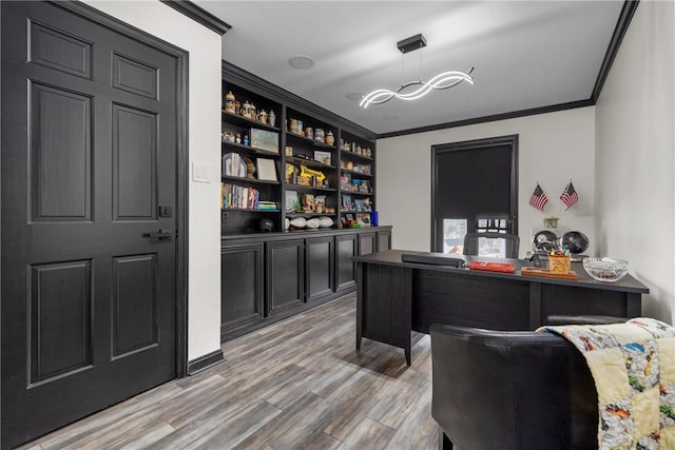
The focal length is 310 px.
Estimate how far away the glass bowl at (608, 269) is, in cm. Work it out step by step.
Edges: (583, 268), (629, 268)
Physical size ≈ 24.9 cm
Size in pixels = 629 - 583 = 46 px
Distance = focal length × physical size / size in pixels = 310 × 24.9 / 46 = 167.8 cm
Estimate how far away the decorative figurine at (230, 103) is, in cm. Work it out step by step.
Edges: (230, 90), (230, 113)
Physical size ≈ 22.3 cm
Size in pixels = 113 - 90 = 23 px
Distance = focal length × physical size / size in pixels = 310 × 22.3 / 23 = 300.6 cm
